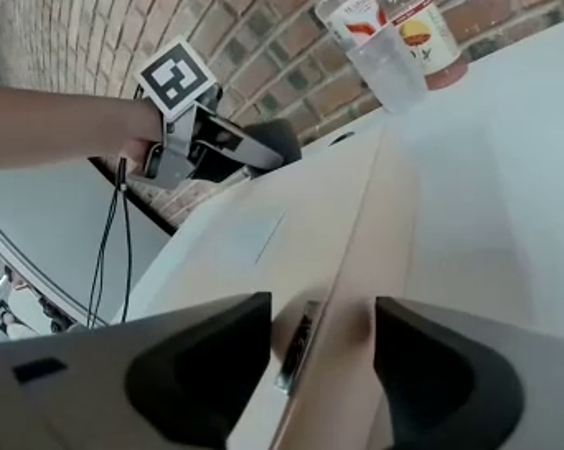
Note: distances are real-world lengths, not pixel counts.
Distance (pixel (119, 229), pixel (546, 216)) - 133.3 cm.
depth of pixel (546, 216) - 9.6 cm.
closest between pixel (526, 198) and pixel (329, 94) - Pixel (526, 198).
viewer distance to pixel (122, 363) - 5.1 cm.
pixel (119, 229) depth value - 108.4 cm.
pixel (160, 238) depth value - 119.7 cm.
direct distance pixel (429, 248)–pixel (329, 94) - 34.1 cm.
